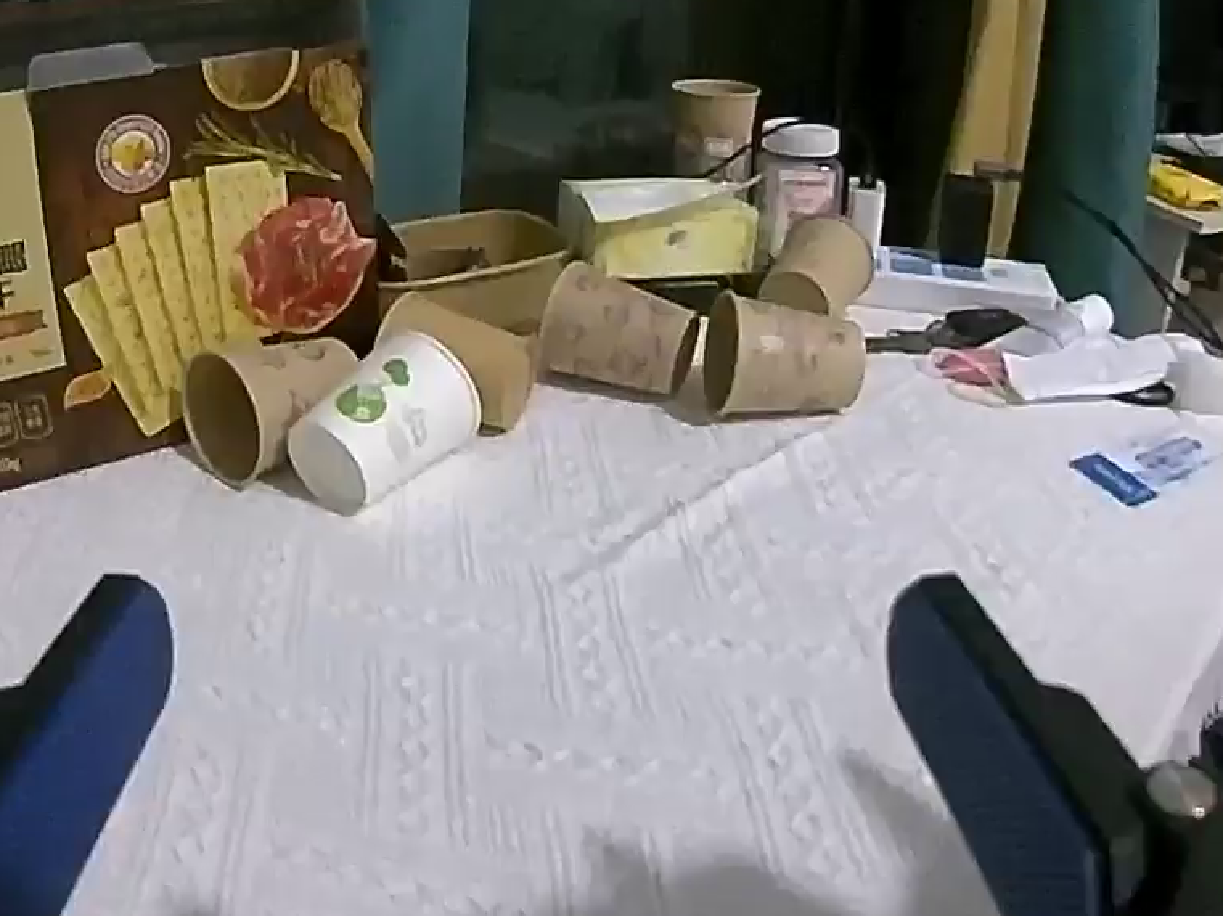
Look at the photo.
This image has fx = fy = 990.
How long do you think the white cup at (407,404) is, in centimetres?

approx. 10.3 centimeters

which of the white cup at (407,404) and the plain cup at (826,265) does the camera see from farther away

the plain cup

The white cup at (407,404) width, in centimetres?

approx. 6.1 centimeters

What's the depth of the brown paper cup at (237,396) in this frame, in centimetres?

approx. 52.1 centimeters

